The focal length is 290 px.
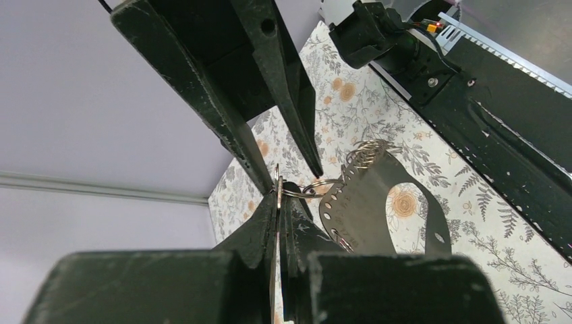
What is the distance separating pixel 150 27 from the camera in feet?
0.456

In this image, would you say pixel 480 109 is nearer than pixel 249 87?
No

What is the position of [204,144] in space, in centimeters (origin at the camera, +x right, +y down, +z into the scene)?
(-25.9, -6.3, 90.2)

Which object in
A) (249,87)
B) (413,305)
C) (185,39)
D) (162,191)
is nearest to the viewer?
(413,305)

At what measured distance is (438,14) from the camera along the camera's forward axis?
1.518 ft

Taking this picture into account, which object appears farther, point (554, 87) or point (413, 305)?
point (554, 87)

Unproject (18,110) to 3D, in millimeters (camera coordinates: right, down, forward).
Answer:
(-609, -124, 650)

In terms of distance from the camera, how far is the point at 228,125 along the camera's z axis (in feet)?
0.500

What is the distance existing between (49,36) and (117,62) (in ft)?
0.399

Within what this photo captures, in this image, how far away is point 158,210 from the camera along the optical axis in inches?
37.23

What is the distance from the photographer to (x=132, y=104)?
732 millimetres

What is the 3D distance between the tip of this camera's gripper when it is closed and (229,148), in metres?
0.040

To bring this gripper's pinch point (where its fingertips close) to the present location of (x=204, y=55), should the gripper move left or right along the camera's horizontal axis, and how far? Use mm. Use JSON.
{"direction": "left", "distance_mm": 45}

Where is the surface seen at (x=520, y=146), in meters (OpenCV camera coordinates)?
(0.283, -0.022, 0.348)

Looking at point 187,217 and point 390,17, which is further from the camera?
point 187,217

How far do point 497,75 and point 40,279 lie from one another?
96.1cm

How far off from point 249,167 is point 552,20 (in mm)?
426

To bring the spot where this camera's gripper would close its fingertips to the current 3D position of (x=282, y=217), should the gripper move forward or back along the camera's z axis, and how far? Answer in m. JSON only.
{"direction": "back", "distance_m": 0.041}

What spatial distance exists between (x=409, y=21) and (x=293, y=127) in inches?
18.82

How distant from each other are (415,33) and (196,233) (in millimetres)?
840

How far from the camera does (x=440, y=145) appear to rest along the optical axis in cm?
42.6

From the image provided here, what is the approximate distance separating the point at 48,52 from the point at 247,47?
2.148 feet

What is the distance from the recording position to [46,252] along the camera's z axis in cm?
69.6

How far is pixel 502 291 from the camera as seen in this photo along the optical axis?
0.340 meters

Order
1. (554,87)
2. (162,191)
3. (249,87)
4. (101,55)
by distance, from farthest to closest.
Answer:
(162,191) > (101,55) > (554,87) > (249,87)

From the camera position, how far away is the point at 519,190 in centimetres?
34.2

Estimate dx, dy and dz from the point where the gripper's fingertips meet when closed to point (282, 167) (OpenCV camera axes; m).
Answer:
(-0.010, -0.012, 0.579)
